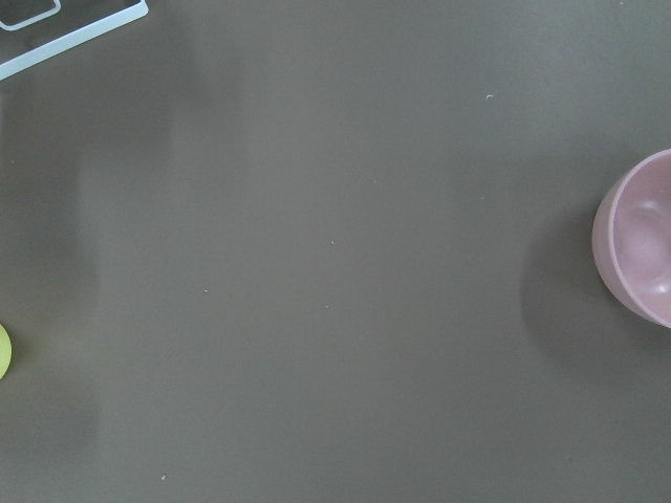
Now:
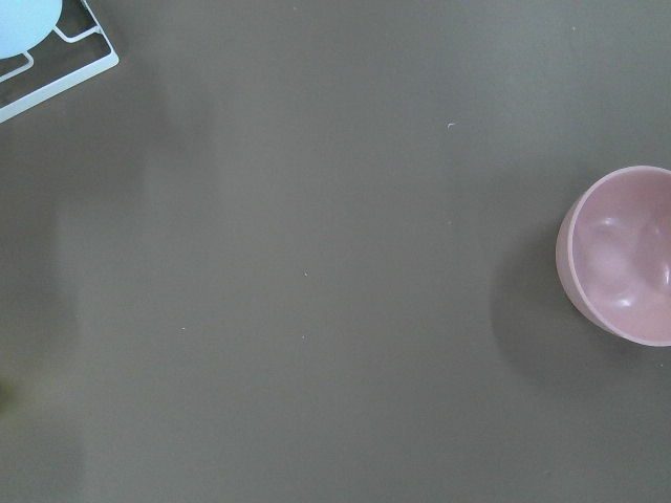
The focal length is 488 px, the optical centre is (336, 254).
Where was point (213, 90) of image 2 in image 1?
[244, 46]
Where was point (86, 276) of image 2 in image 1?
[106, 231]
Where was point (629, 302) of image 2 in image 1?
[664, 288]
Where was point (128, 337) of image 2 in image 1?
[147, 297]
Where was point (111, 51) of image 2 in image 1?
[141, 0]
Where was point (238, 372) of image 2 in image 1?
[258, 339]
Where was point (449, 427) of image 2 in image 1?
[471, 406]
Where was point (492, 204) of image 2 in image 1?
[527, 181]
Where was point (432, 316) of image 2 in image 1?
[459, 293]
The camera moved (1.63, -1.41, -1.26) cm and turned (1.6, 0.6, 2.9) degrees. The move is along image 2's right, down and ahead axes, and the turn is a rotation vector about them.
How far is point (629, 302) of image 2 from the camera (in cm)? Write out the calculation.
Same point in image 1: (664, 288)
Lens distortion: small
With the camera's turn undone = (664, 288) rotated by (-1.6, -0.6, -2.9) degrees = (659, 285)
Disparity in x = 659 - 629 = 30 px
Pixels from centre = 659 - 336 = 323 px
Depth = (focal length * move right - pixels from centre * move ahead) / disparity = (488 * 1.63 - 323 * (-1.26)) / 30 = (795.44 - (-406.98)) / 30 = 1202.42 / 30 = 40.1 cm
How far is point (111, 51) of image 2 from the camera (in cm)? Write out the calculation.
Same point in image 1: (141, 0)
Lens distortion: small
With the camera's turn undone = (141, 0) rotated by (-1.6, -0.6, -2.9) degrees = (126, 26)
Disparity in y = 26 - 51 = -25 px
Pixels from centre = 26 - 254 = -228 px
Depth = (focal length * move down - pixels from centre * move ahead) / disparity = (488 * (-1.41) - (-228) * (-1.26)) / (-25) = (-688.08 - 287.28) / (-25) = -975.36 / (-25) = 39.0 cm
